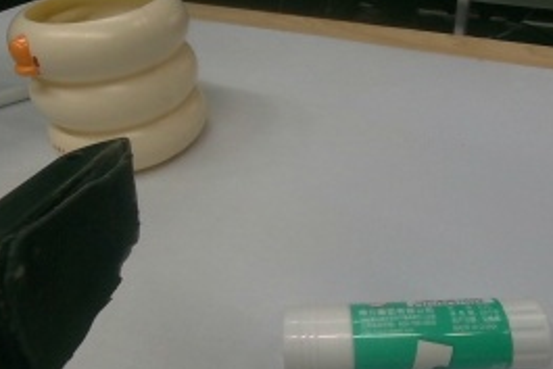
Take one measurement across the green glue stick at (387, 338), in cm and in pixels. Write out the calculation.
True span ≈ 9.6 cm
Edges: (285, 344), (550, 331)
Apparent span = sqrt((550 - 285)^2 + (344 - 331)^2) = 265 px
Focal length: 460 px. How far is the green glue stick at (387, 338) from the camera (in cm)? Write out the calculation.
Depth = focal length * true span / apparent span = 460 * 9.6 / 265 = 16.7 cm
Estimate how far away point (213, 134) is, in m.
0.321
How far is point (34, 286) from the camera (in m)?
0.060
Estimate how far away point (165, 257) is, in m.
0.230
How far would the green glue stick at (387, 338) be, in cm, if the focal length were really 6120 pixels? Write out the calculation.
Depth = focal length * true span / apparent span = 6120 * 9.6 / 265 = 221.7 cm
